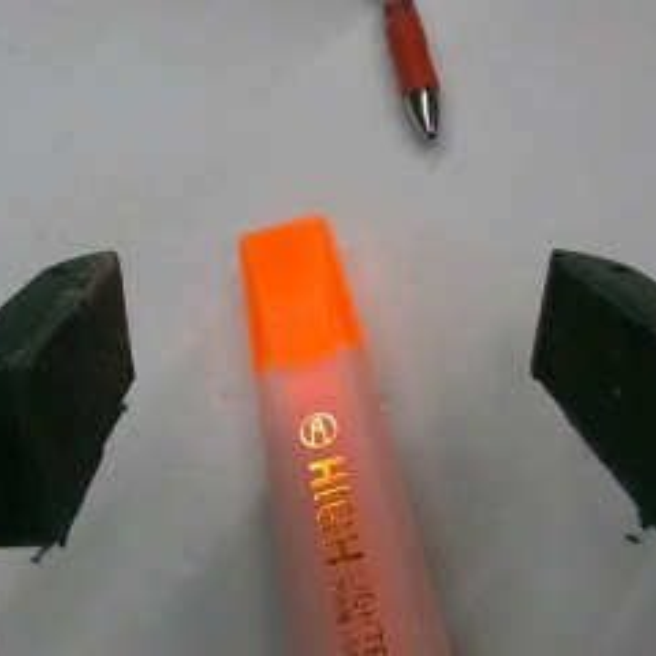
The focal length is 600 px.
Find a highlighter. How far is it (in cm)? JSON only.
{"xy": [353, 569], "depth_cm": 9.6}
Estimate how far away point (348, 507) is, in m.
0.102
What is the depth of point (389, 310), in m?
0.139
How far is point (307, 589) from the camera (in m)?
0.096
